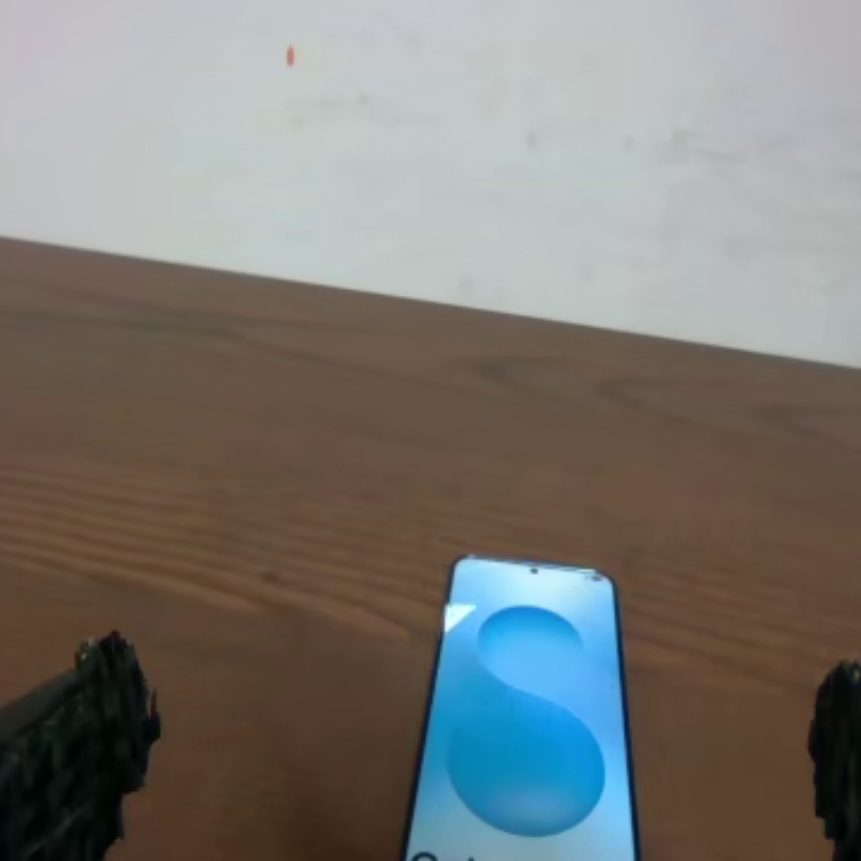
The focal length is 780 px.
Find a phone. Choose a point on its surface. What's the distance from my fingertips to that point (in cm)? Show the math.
Where the fingertips would meet: pixel (474, 707), depth ≈ 9.5 cm
Phone: pixel (520, 790), depth ≈ 25.9 cm
Ahead = object depth - fingertip depth = 25.9 - 9.5 = 16.4 cm
Right of the fingertips ≈ 1.4 cm
Down from the fingertips ≈ 8.6 cm
Distance = √(ahead² + right² + down²) = √(16.4² + 1.4² + 8.6²) = 18.6 cm
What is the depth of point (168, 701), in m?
0.283
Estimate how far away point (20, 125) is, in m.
0.588
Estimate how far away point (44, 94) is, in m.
0.574
